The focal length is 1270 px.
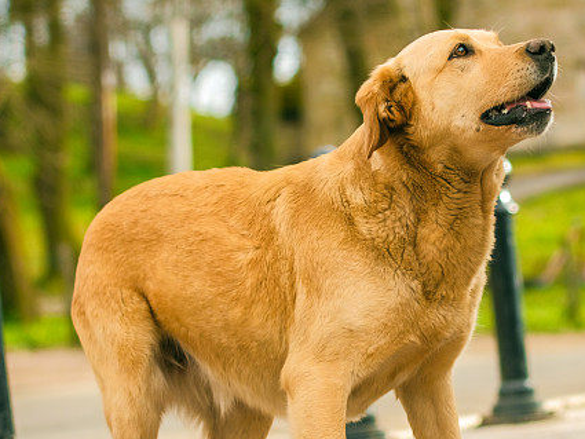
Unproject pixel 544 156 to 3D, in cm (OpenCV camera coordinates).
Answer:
(888, -224, 4456)

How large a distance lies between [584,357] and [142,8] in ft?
87.8

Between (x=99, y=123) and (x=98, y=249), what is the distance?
1602 cm

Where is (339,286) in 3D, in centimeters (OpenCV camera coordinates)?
(16, 22, 420)

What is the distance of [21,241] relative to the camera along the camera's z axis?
21.3 metres

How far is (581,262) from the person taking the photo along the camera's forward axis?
22351 mm

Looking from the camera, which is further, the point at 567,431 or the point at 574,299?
the point at 574,299

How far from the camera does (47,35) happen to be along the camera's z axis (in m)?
27.3

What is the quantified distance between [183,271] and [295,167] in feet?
1.86

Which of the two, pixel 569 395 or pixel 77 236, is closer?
pixel 569 395

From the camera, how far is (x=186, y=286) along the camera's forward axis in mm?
4691

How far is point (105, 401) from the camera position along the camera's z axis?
190 inches

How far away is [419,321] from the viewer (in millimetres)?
4152

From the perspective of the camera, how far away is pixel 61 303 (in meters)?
25.8

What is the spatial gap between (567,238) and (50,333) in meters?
8.18

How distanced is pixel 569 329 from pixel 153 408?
13541mm

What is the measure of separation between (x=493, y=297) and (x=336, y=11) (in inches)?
965

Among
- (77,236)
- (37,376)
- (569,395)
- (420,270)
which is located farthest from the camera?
(77,236)

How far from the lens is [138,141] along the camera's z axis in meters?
52.0

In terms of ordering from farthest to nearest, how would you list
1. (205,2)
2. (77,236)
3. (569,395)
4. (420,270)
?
(205,2) → (77,236) → (569,395) → (420,270)

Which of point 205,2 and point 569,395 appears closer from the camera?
point 569,395

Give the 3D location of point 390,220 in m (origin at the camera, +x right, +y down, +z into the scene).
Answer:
(0.33, 0.00, 4.26)

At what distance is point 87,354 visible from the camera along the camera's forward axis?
5062 millimetres
